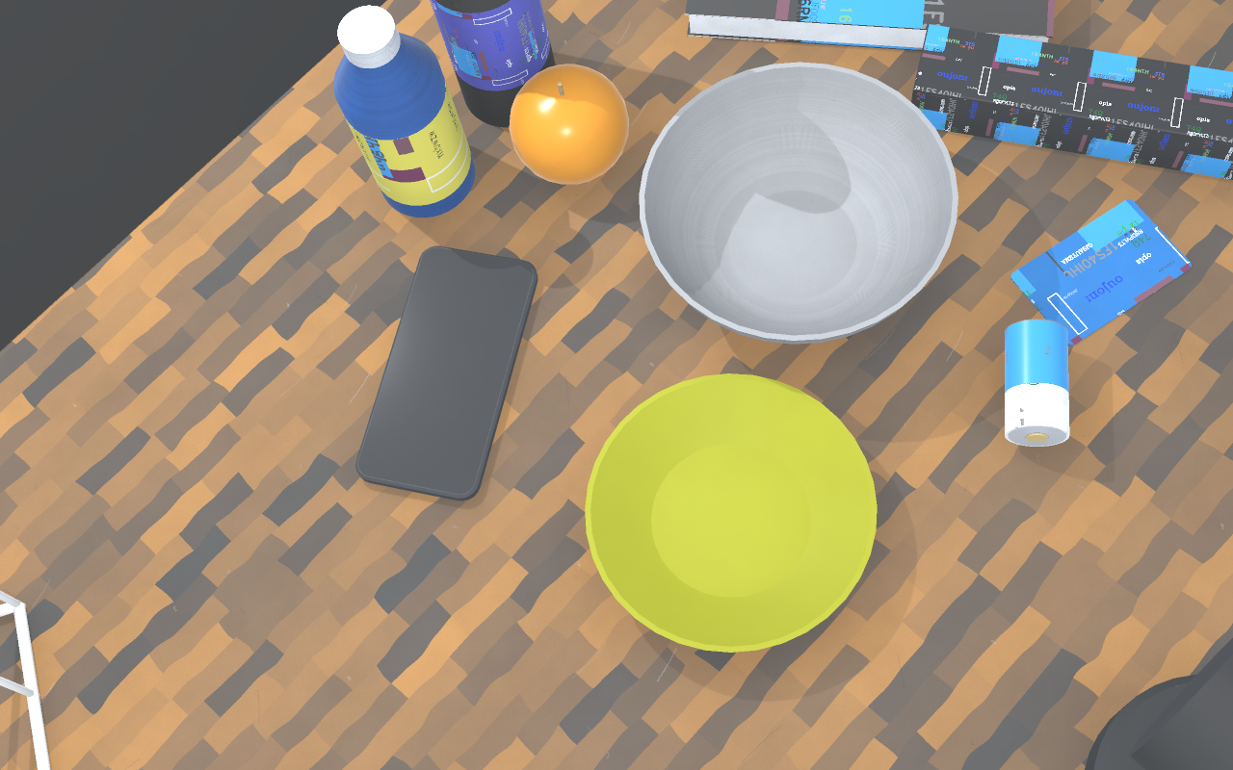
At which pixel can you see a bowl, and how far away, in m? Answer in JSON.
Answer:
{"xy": [799, 202], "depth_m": 0.869}

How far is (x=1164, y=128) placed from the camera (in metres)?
0.82

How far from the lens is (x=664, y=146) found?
833 mm

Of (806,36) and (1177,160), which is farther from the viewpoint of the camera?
(806,36)

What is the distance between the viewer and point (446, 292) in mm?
865

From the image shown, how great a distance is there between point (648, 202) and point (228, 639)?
1.081ft

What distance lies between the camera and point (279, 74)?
1.34 meters

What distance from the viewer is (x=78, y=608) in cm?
82.2

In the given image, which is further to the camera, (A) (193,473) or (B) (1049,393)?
(A) (193,473)

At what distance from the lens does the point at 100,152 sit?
1227 mm

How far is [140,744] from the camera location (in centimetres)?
78.9

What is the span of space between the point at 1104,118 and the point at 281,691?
1.798ft

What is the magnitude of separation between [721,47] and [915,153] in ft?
0.51

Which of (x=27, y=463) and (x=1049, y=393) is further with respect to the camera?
(x=27, y=463)

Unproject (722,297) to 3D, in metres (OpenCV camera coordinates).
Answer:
(0.060, -0.049, 0.839)

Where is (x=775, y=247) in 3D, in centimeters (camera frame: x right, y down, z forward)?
(9.2, -7.9, 85.9)

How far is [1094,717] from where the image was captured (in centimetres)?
74.7

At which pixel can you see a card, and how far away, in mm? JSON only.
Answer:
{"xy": [1101, 270], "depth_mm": 837}

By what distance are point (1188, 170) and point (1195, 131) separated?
36mm
